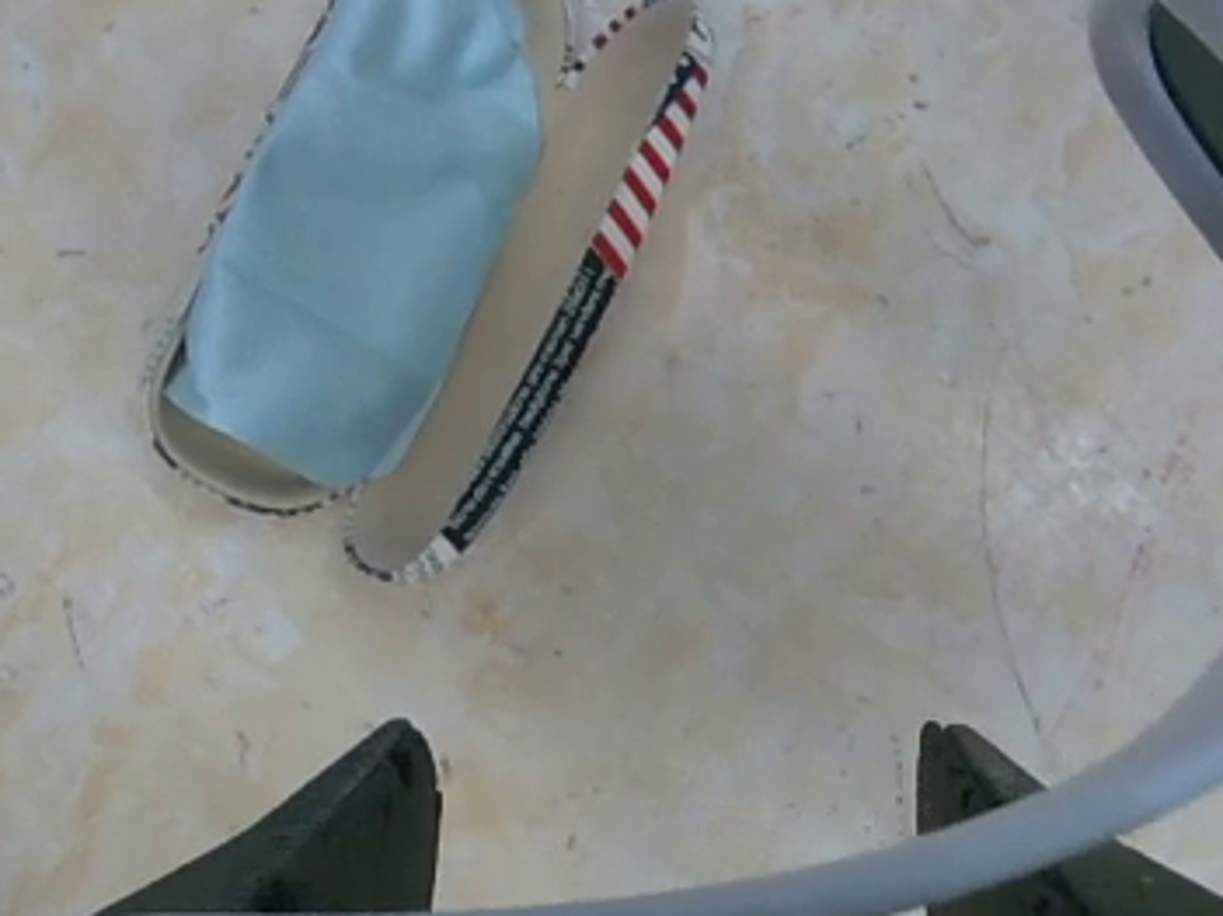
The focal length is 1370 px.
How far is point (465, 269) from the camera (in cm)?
34.8
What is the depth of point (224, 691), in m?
0.357
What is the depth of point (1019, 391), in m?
0.354
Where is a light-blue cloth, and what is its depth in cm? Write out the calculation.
Pixel: (360, 235)
Endpoints: (261, 140), (496, 253)
Apparent size = sqrt((496 - 261)^2 + (253 - 140)^2) = 261 px
Physical size ≈ 6.5 cm
Depth = focal length * physical size / apparent size = 1370 * 6.5 / 261 = 34.1 cm
